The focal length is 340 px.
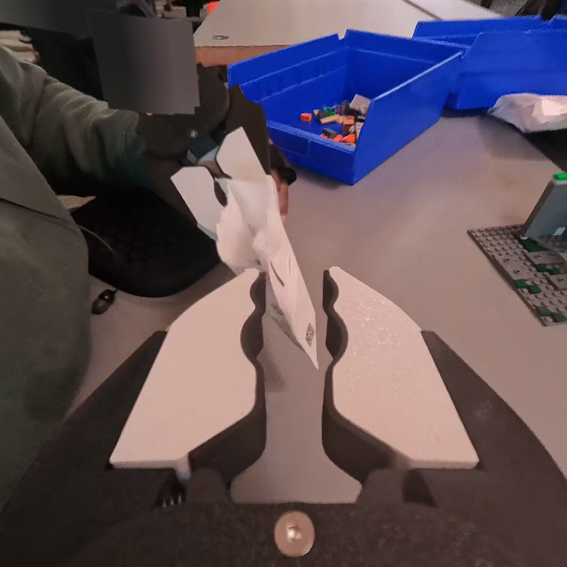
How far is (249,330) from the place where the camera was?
3.80 inches

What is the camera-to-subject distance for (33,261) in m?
0.228

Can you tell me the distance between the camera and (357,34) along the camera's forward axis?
58.1cm

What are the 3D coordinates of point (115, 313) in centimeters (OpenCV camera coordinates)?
(-14.1, 2.7, 29.3)

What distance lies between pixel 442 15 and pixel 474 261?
0.913 m

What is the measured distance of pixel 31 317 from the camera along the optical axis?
0.212 meters

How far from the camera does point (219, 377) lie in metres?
0.080

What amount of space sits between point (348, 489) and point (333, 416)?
6.12 inches

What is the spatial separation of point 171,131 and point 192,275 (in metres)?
0.117

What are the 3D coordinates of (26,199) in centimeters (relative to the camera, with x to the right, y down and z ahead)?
(-18.0, -5.9, 24.9)

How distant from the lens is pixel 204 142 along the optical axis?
0.250m

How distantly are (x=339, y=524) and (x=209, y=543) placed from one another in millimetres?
19

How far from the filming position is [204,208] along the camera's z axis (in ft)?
0.789

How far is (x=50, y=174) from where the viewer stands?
1.253 feet

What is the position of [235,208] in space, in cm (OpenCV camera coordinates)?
(-2.4, -3.8, 17.8)

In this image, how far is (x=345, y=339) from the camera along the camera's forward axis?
0.299 feet

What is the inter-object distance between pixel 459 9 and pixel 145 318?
3.995ft
